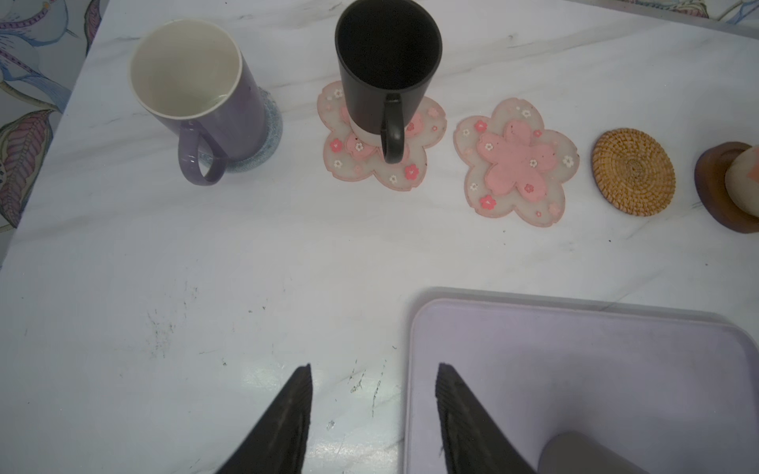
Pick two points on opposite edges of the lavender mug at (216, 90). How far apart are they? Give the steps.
True size: about 7.8 cm
Edge pixels: (162, 124), (250, 70)
Apparent size = sqrt((250 - 162)^2 + (124 - 70)^2) = 103 px
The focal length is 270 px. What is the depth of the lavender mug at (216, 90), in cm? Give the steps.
Depth = focal length * true size / apparent size = 270 * 7.8 / 103 = 20.4 cm
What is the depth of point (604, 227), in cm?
30.8
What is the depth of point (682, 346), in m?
0.28
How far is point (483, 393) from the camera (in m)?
0.26
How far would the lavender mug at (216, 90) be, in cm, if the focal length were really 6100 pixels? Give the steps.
Depth = focal length * true size / apparent size = 6100 * 7.8 / 103 = 461.9 cm
